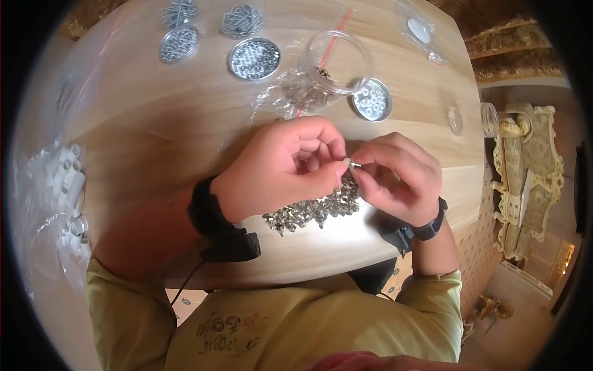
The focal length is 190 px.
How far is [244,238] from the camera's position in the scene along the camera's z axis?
0.197 m

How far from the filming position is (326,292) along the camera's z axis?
0.285m

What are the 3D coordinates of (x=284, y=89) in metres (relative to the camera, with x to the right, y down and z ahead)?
(-0.018, -0.126, 0.212)

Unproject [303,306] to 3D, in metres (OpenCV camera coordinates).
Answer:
(0.007, 0.161, 0.228)

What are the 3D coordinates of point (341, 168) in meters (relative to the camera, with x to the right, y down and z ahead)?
(0.039, -0.020, 0.169)

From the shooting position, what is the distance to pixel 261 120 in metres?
0.218

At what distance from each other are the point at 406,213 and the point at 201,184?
21.8cm

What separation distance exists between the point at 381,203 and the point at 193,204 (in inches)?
7.43

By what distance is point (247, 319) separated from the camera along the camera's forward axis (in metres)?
0.185

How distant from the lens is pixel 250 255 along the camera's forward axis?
7.76 inches

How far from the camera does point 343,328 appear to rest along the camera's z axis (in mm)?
181

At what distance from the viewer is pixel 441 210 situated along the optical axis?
8.19 inches

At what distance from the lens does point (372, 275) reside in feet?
1.288

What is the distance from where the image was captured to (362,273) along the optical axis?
38.8 cm
